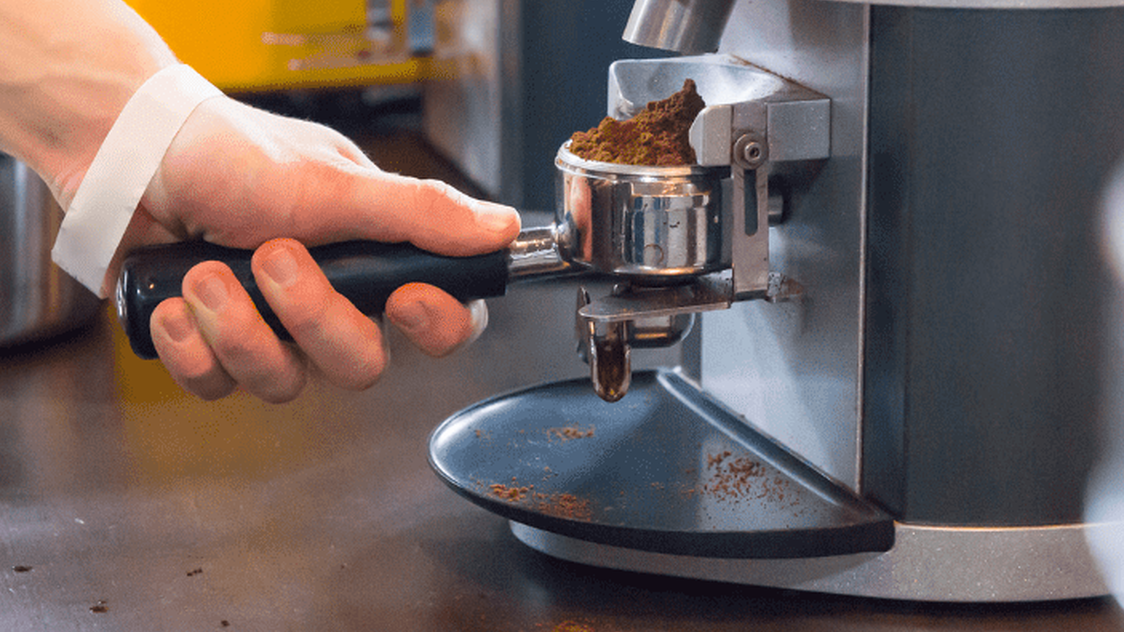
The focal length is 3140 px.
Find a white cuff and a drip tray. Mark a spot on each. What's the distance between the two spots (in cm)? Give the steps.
White cuff: pixel (125, 172), depth: about 117.2 cm
Drip tray: pixel (649, 474), depth: about 116.3 cm
Difference across the image: about 22.6 cm
Depth difference = 117.2 - 116.3 = 0.9 cm
Straight-line distance = sqrt(difference across the image^2 + depth difference^2) = sqrt(22.6^2 + 0.9^2) = 22.6 cm
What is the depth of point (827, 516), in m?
1.113
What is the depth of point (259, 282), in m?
1.095
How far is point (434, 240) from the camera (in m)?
1.116
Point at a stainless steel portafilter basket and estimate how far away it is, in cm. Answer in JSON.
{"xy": [641, 220], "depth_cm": 111.2}
